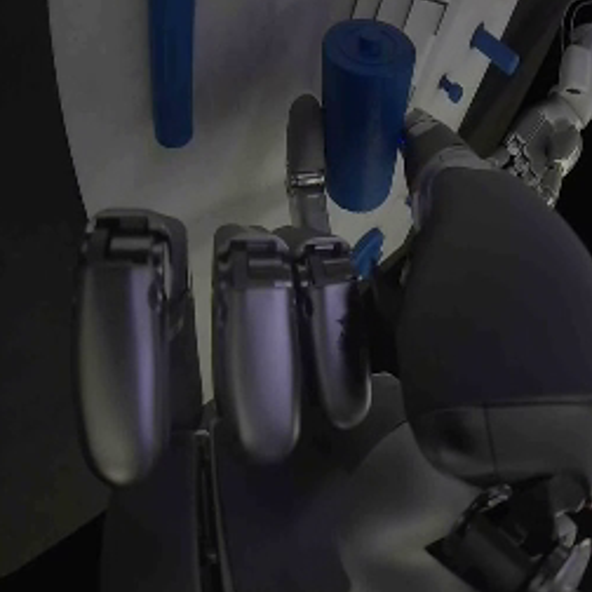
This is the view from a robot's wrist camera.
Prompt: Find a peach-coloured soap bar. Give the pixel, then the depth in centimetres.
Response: I can't see the peach-coloured soap bar here.

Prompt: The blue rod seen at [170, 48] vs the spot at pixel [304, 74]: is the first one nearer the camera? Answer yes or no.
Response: Yes

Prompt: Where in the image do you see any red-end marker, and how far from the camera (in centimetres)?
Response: I don't see the red-end marker anywhere in the frame.

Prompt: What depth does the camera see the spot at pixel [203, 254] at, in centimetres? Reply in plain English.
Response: The camera is 17.8cm from the spot at pixel [203, 254].

